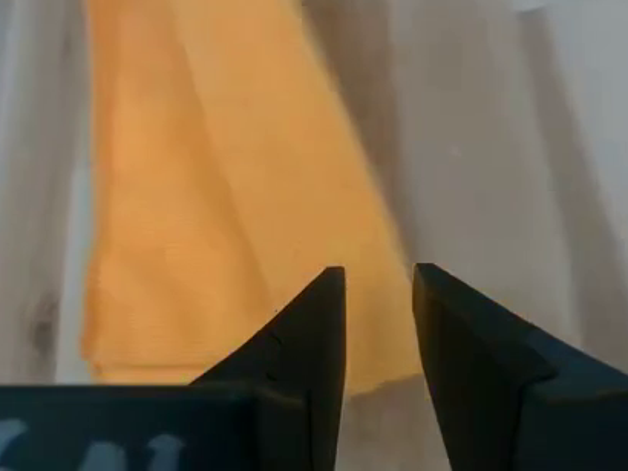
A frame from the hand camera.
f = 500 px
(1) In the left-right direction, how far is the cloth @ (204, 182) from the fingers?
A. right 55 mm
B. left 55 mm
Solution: B
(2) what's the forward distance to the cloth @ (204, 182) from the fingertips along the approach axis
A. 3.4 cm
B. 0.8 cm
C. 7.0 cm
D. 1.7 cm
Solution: C
